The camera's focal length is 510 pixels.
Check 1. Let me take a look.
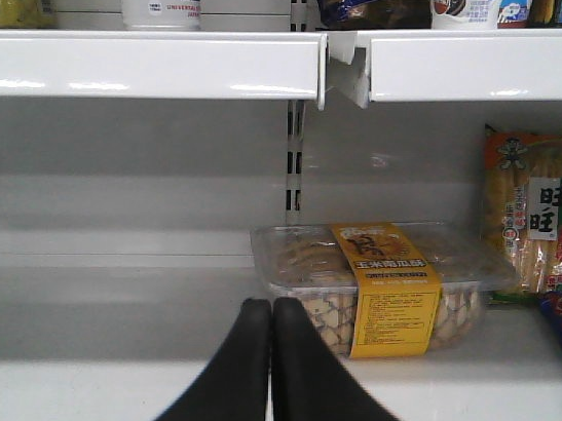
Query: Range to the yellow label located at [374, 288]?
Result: Approx. 17.4 inches.
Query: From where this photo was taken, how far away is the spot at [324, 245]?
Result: Approx. 20.6 inches.
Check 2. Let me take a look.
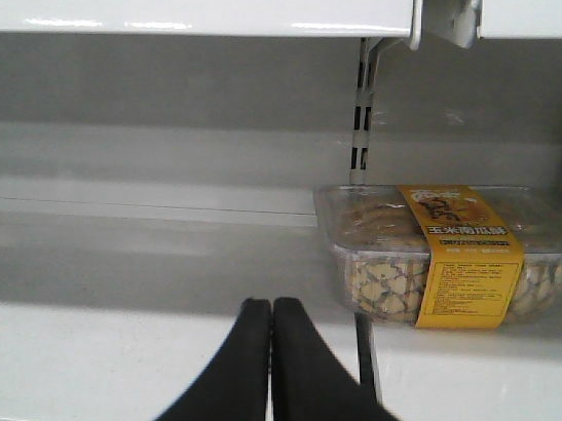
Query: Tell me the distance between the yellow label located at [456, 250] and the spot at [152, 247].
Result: Approx. 13.6 inches.
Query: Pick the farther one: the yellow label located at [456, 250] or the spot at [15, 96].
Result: The spot at [15, 96].
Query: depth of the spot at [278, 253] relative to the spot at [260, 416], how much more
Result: Approx. 20.3 inches.
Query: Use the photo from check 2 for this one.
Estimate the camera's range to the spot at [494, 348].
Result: Approx. 17.1 inches.
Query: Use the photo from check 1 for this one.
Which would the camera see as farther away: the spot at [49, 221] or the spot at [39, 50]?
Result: The spot at [49, 221].
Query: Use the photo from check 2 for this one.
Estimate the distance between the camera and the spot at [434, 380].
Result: Approx. 15.5 inches.
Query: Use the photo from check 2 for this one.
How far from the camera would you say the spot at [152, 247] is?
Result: Approx. 23.6 inches.
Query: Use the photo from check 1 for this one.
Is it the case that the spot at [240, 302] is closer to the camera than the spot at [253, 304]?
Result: No.
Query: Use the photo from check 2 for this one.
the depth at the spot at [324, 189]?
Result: Approx. 21.2 inches.
